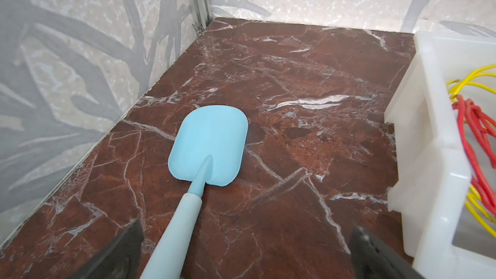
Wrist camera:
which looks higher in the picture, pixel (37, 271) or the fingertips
The fingertips
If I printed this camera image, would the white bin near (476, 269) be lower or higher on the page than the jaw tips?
Lower
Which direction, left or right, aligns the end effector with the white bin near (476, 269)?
Right
